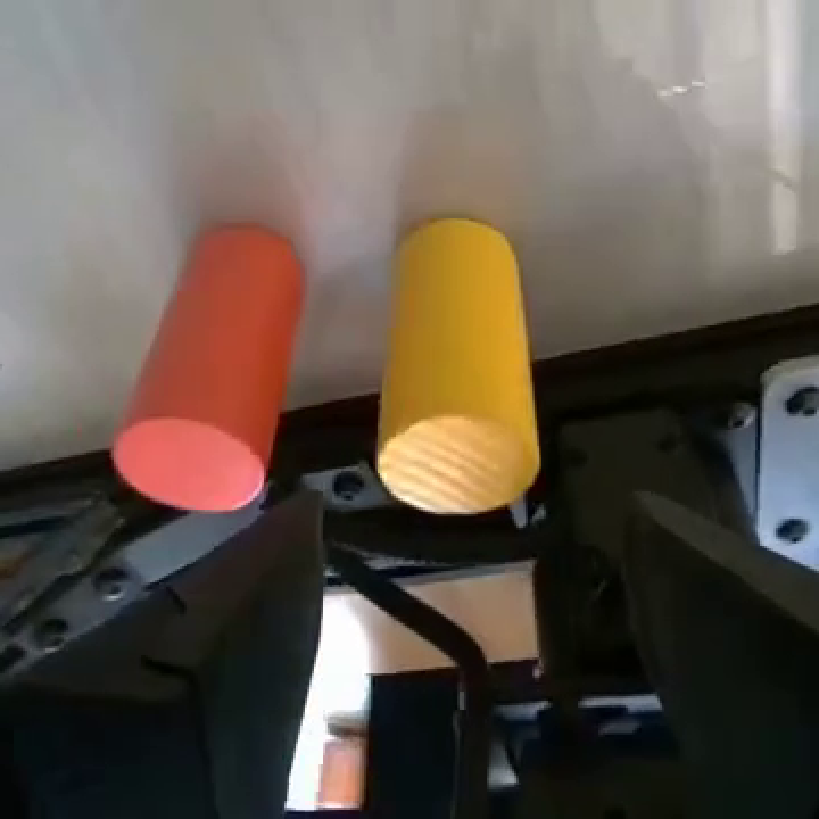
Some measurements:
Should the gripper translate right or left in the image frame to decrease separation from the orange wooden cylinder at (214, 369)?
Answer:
Left.
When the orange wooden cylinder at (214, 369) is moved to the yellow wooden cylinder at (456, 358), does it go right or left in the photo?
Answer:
Right.
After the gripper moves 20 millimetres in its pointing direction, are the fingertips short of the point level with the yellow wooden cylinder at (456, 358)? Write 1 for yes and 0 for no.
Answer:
1
